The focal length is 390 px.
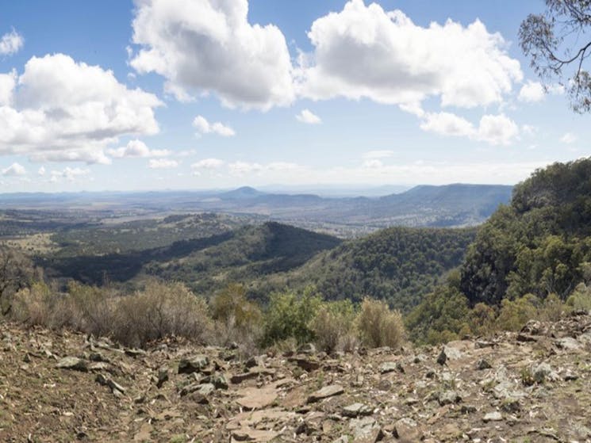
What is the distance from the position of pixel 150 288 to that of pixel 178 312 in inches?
99.5

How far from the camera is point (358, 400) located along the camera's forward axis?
8.14 metres

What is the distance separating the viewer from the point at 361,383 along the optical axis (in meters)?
9.14

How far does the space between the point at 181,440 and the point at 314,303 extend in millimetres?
15499

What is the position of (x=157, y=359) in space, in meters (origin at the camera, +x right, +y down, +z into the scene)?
(-4.90, 4.90, 13.82)

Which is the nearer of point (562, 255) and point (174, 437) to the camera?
point (174, 437)

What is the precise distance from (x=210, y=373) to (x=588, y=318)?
457 inches

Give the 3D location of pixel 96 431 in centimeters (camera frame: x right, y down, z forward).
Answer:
(-420, 443, 820)

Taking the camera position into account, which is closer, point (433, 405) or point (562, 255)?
point (433, 405)

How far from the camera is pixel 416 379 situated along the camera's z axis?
888 centimetres

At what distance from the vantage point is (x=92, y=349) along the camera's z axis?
1262 cm

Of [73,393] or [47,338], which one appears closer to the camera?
[73,393]

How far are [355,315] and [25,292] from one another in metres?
17.3

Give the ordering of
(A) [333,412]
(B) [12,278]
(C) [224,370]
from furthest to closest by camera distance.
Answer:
(B) [12,278]
(C) [224,370]
(A) [333,412]

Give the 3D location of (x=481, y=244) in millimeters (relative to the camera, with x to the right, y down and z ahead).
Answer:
(35939, 4454, 75375)

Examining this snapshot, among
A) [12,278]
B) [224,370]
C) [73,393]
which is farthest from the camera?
[12,278]

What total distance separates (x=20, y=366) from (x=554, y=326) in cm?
1459

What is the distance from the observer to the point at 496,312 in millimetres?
41344

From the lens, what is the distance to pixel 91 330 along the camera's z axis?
1552 centimetres

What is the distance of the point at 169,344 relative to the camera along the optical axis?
16.0 metres

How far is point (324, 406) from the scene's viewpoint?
8.14 meters

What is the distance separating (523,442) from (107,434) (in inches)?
305

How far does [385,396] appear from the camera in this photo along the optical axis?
820cm
